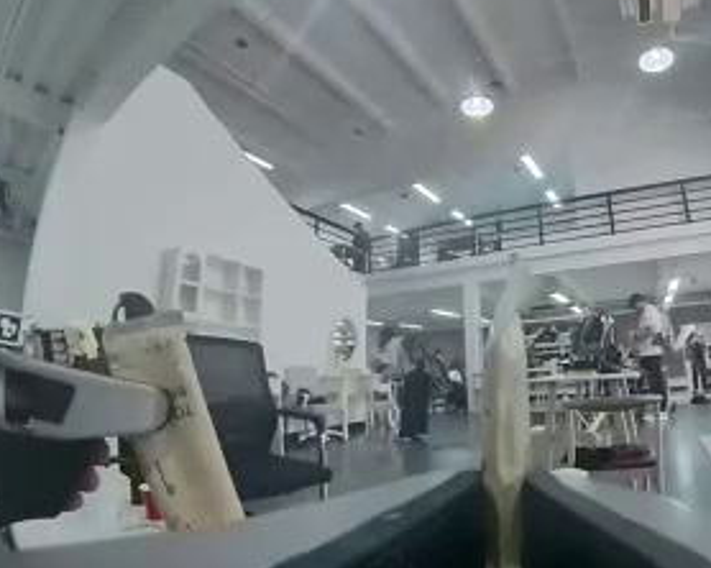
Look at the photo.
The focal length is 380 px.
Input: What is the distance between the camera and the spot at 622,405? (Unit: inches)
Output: ~44.7 inches
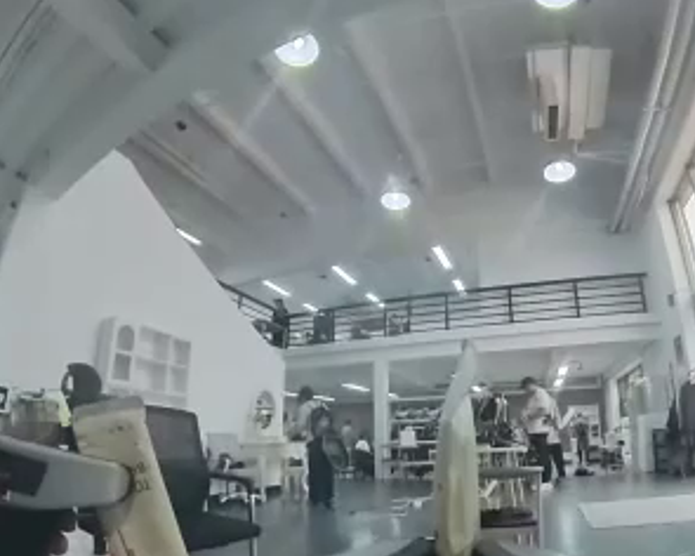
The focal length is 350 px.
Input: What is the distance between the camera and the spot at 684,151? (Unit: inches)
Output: ~127.3 inches
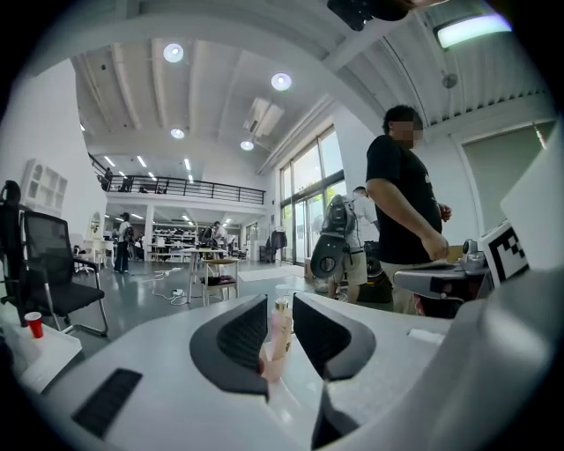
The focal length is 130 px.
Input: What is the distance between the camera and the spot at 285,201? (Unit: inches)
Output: ~206.0 inches
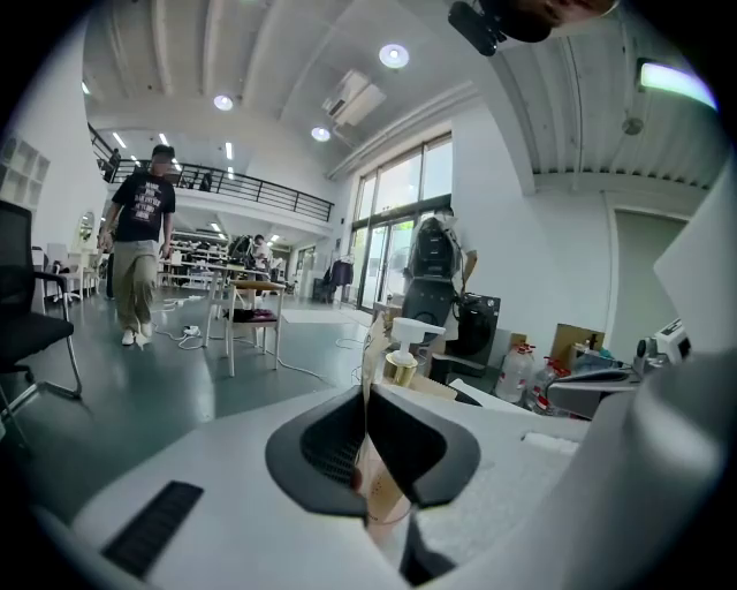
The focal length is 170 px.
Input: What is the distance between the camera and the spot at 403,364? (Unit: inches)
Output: ~7.4 inches
